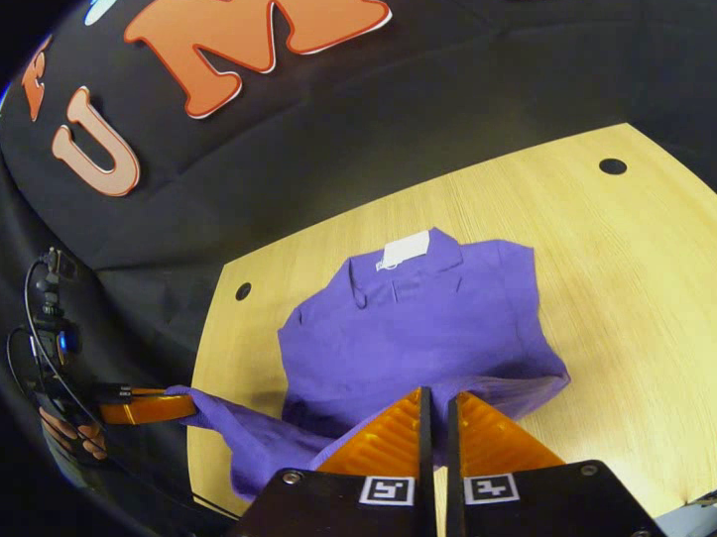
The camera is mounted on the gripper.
(1) the spot at pixel (470,467) or the spot at pixel (508,325) nearer to camera
Solution: The closer one is the spot at pixel (470,467).
(2) the spot at pixel (536,256) or the spot at pixel (295,375) nearer to camera
Solution: The closer one is the spot at pixel (536,256).
(3) From where this photo was taken, how far away is the spot at pixel (347,91) in mm?
Solution: Roughly 423 mm from the viewpoint.
(4) Could you estimate how far the spot at pixel (449,119) is from the camera in mm?
Solution: It's 481 mm away.
(5) What is the depth value of the spot at pixel (361,92) in mm?
Solution: Depth: 426 mm.
(6) Estimate, in the real 3D scene, the distance from the spot at pixel (295,375) to the spot at pixel (508,325). (Unit: mm)
Solution: Just about 323 mm.
